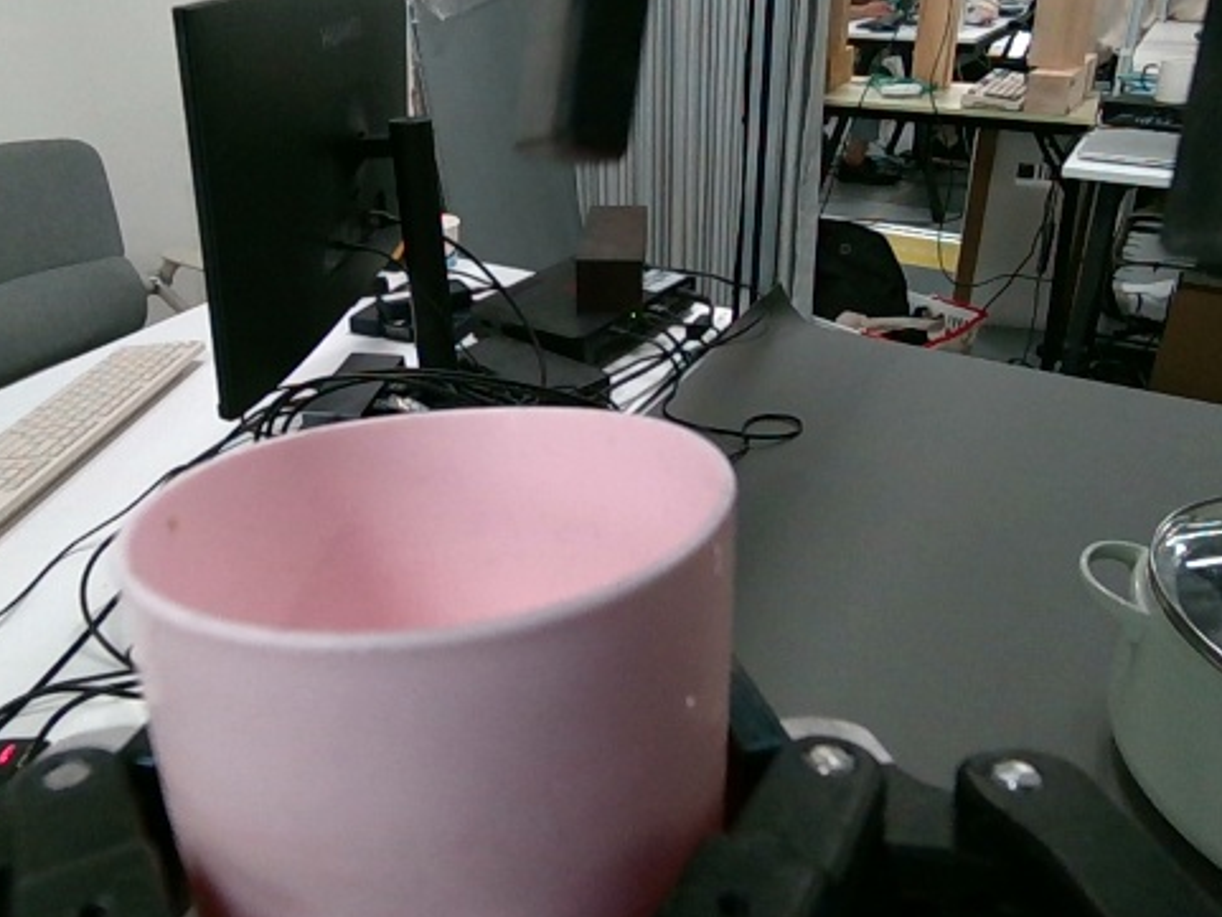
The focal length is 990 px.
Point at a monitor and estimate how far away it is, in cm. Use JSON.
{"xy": [295, 64], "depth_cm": 83.1}
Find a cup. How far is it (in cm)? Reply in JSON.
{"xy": [430, 636], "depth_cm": 8.6}
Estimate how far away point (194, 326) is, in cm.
134.7
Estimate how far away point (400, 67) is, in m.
1.12
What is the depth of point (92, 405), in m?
1.11
